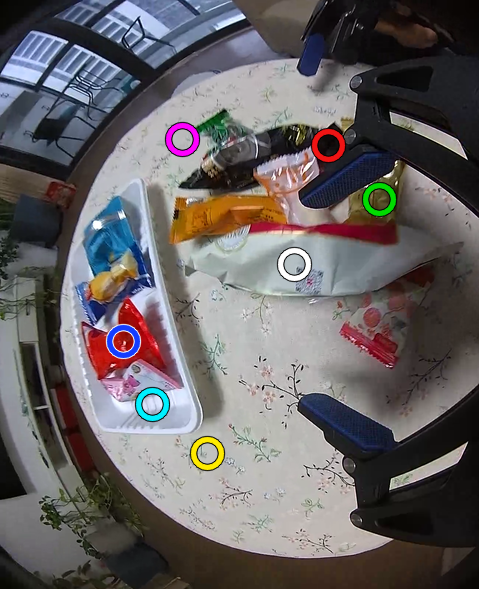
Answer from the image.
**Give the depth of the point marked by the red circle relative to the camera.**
approx. 13.1 centimeters

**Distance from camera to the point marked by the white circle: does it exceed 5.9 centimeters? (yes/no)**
yes

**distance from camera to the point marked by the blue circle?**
approx. 21.6 centimeters

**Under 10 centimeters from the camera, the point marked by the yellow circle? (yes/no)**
no

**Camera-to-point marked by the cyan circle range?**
approx. 25.0 centimeters

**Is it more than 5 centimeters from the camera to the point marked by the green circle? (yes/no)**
yes

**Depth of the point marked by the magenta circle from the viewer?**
approx. 24.9 centimeters

